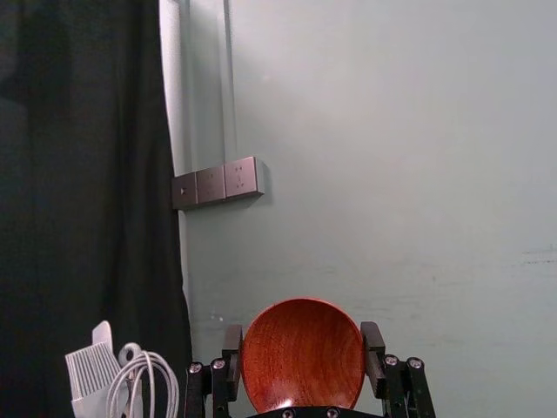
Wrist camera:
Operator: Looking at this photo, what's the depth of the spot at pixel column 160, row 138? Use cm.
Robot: 91.0 centimetres
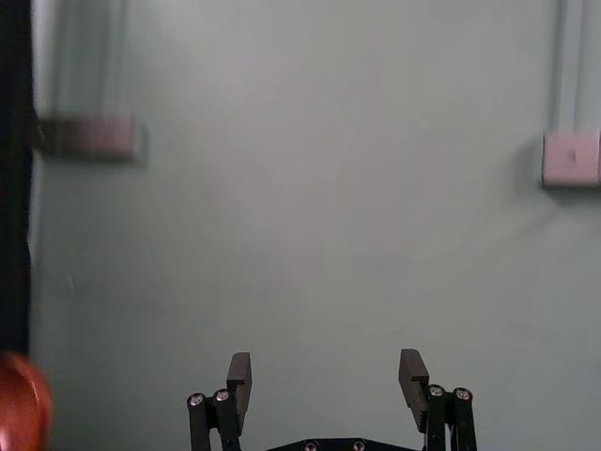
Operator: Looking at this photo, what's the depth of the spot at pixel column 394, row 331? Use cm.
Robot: 70.2 centimetres
